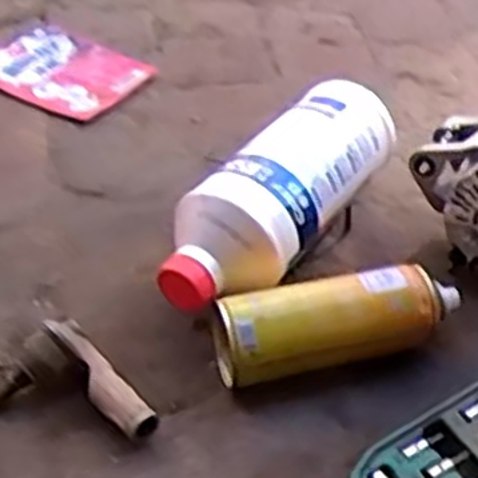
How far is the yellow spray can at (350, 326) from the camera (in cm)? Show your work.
Edge pixels: (214, 345), (459, 297)
Real span ~ 18.7 cm
Apparent span = sqrt((459 - 214)**2 + (345 - 297)**2) = 250 px
Focal length ~ 920 px
Distance from the camera = focal length * real span / apparent span = 920 * 18.7 / 250 = 68.8 cm
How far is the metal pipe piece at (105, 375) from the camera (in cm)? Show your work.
Edge pixels: (44, 320), (148, 435)
Real span ~ 11.0 cm
Apparent span = sqrt((148 - 44)**2 + (435 - 320)**2) = 155 px
Distance from the camera = focal length * real span / apparent span = 920 * 11.0 / 155 = 65.3 cm
